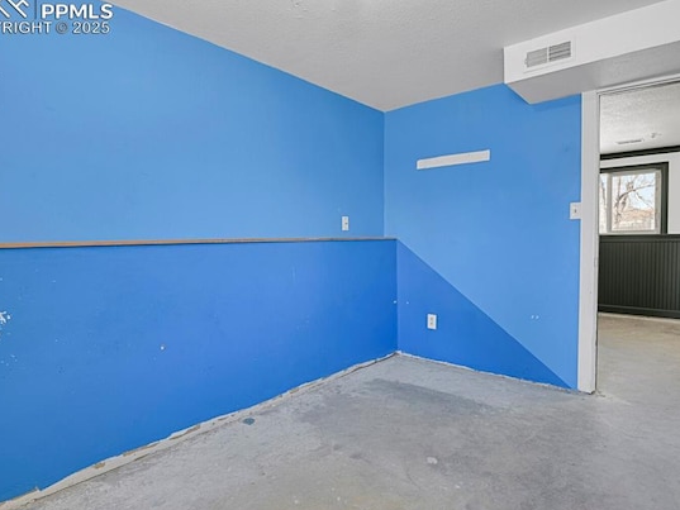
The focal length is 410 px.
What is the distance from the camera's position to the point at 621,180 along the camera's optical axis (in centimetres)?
559

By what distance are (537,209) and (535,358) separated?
3.62 ft

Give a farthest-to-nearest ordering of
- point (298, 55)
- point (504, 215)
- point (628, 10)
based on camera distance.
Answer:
point (504, 215) > point (298, 55) > point (628, 10)

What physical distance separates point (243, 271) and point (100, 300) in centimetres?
80

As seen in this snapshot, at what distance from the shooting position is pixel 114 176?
2.06 m

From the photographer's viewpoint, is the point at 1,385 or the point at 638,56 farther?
the point at 638,56

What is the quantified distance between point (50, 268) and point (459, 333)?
279cm

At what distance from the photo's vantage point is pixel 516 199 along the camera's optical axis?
3.05 m

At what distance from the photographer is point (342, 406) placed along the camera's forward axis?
266cm

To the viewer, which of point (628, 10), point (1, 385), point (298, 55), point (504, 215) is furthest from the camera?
point (504, 215)

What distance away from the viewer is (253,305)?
2.64m

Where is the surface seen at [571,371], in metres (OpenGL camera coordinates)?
(1.63, -0.82, -2.81)

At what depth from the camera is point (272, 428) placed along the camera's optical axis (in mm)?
2390

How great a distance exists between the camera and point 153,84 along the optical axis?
2198 millimetres

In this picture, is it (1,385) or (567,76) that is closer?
(1,385)

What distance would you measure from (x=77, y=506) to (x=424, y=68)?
303cm

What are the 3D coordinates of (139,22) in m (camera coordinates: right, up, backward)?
(-1.01, 1.18, -2.15)

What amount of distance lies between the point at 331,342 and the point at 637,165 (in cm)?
499

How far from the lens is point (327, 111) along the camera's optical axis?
10.4 ft

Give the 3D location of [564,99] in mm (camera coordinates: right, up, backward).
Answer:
(1550, 1075, -2784)

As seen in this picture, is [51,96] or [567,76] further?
[567,76]

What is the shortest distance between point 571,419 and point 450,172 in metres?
2.00

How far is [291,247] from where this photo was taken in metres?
2.87
